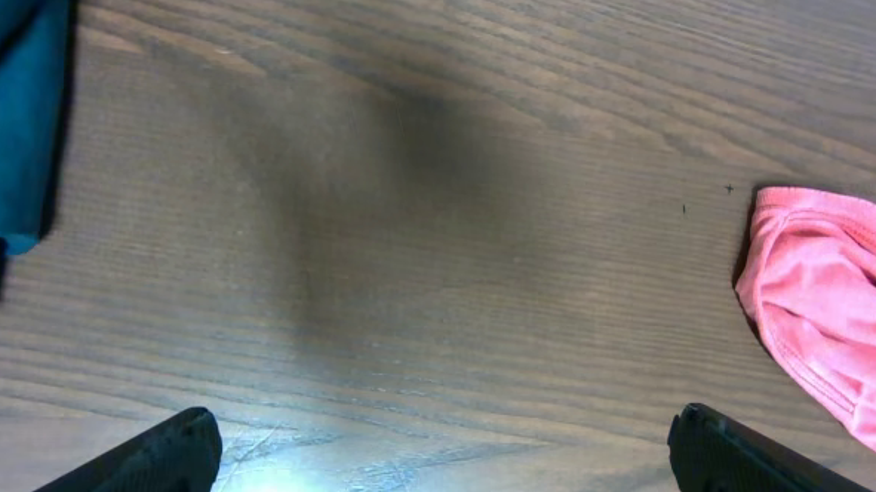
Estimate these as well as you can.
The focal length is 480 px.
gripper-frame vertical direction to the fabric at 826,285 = down
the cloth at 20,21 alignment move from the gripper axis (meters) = left by 0.186, up by 0.075
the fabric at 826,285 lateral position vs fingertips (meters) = right by 0.239
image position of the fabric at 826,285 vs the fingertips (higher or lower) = higher
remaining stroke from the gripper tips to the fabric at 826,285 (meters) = 0.193
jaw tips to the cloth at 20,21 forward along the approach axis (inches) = 6.4
